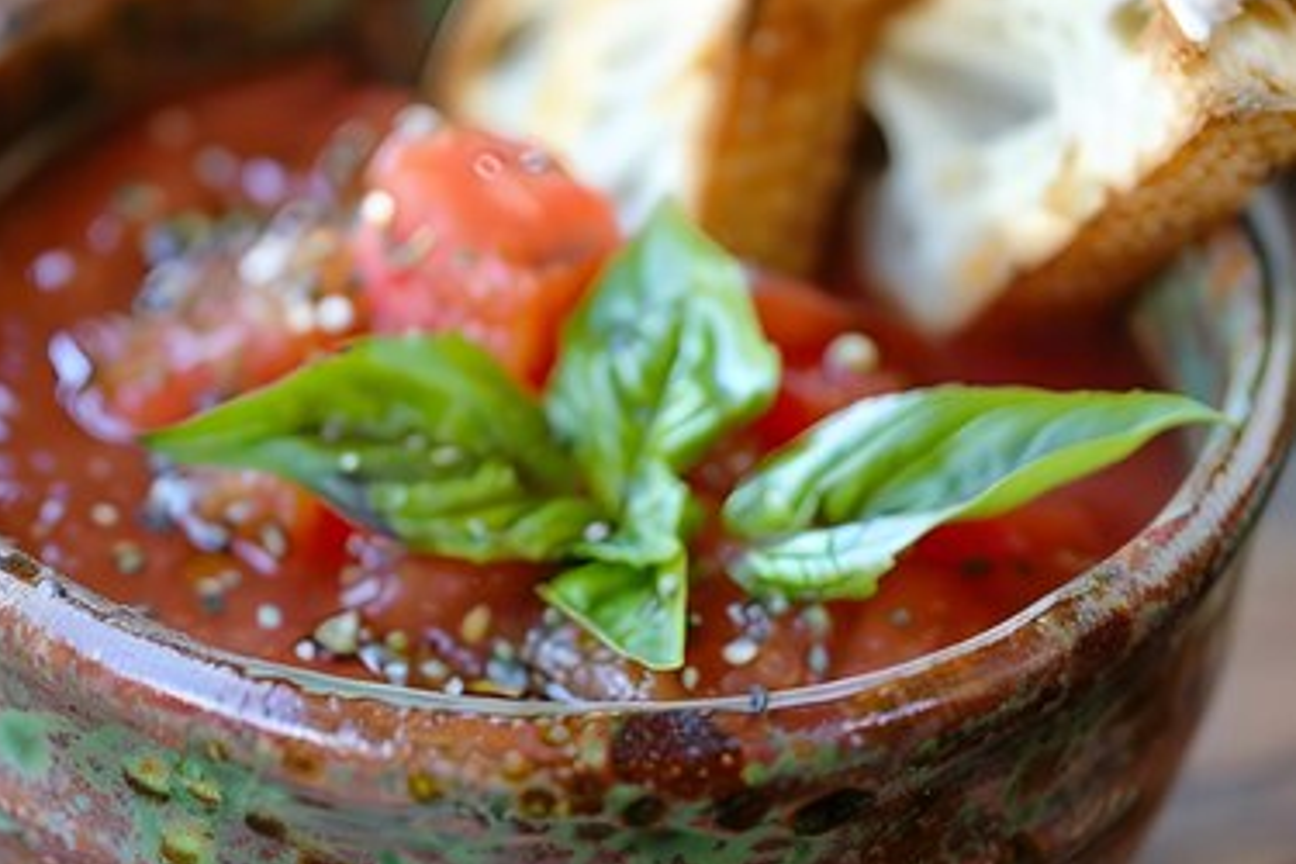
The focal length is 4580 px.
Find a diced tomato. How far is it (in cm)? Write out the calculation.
Pixel: (478, 240)
Endpoints: (368, 177), (578, 298)
Apparent size = sqrt((578 - 368)**2 + (298 - 177)**2) = 242 px
Actual size ~ 2.2 cm
Distance from the camera = focal length * actual size / apparent size = 4580 * 2.2 / 242 = 41.6 cm
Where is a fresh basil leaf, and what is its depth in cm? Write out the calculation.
Pixel: (924, 475)
Endpoints: (737, 533), (1200, 402)
Apparent size = sqrt((1200 - 737)**2 + (533 - 402)**2) = 481 px
Actual size ~ 4.1 cm
Distance from the camera = focal length * actual size / apparent size = 4580 * 4.1 / 481 = 39.0 cm
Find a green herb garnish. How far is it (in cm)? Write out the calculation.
Pixel: (648, 433)
Endpoints: (150, 444), (1218, 423)
Apparent size = sqrt((1218 - 150)**2 + (444 - 423)**2) = 1068 px
Actual size ~ 9.2 cm
Distance from the camera = focal length * actual size / apparent size = 4580 * 9.2 / 1068 = 39.5 cm
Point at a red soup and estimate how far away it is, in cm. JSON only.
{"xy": [409, 247], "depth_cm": 41.9}
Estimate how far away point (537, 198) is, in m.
0.41
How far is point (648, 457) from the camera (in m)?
0.40
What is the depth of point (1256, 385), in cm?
40.9
